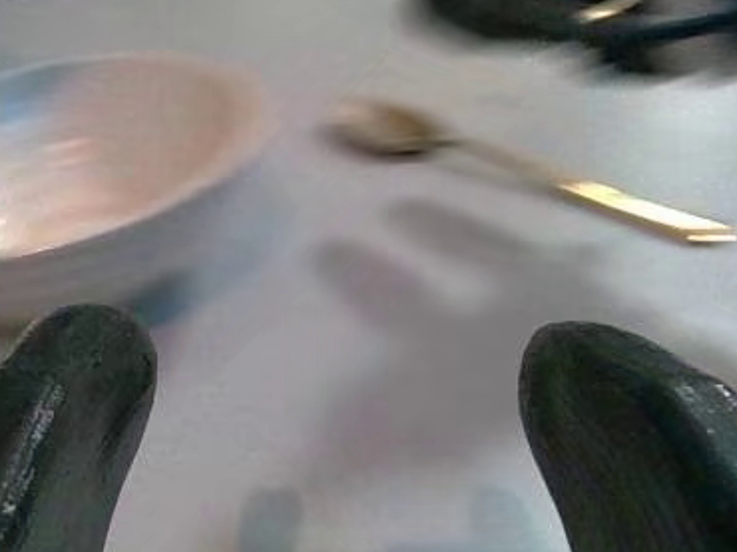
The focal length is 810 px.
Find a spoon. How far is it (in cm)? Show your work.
Location: (383, 128)
Edge pixels: (341, 117), (734, 227)
Size in pixels = √((734 - 341)² + (227 - 117)²) = 408 px
True size ≈ 18.7 cm
Distance = focal length · true size / size in pixels = 810 · 18.7 / 408 = 37.1 cm
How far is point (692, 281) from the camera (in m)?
0.286
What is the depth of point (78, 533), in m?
0.079
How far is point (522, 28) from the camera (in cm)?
22.6
